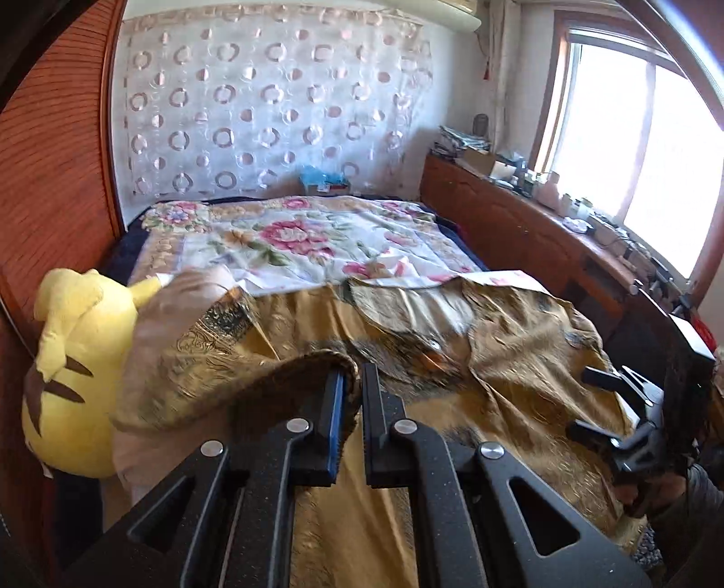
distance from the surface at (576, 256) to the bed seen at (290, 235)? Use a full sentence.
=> The direct distance between the surface at (576, 256) and the bed seen at (290, 235) works out to 133.9 cm.
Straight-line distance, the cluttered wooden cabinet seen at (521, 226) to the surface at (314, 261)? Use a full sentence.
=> Between the cluttered wooden cabinet seen at (521, 226) and the surface at (314, 261), the distance is 122.2 cm.
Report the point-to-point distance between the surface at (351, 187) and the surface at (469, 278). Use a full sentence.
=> The estimated distance from the surface at (469, 278) to the surface at (351, 187) is 176.4 cm.
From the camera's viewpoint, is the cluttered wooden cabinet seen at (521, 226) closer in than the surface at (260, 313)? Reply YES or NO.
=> NO
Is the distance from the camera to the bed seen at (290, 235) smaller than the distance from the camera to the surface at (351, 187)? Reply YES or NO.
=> YES
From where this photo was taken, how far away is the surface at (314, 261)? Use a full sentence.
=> Looking through the camera, the surface at (314, 261) is about 88.9 cm away.
